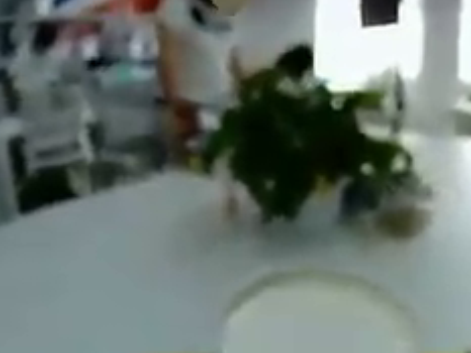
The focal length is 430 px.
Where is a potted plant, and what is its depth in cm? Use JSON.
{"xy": [292, 140], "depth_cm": 72.1}
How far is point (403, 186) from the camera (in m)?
0.84
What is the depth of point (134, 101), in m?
2.92
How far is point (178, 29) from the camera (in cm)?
148.6
